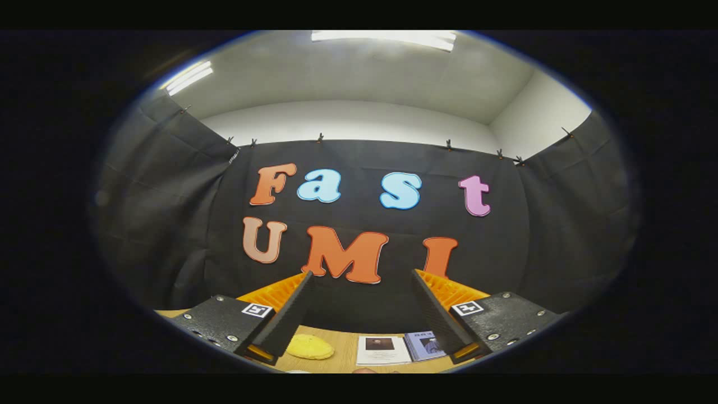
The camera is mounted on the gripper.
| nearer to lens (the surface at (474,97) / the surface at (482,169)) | the surface at (482,169) |
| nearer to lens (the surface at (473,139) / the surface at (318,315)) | the surface at (318,315) |
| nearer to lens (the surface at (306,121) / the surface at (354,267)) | the surface at (354,267) |
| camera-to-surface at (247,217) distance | 756 millimeters |
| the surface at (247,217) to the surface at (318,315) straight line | 606 millimeters |
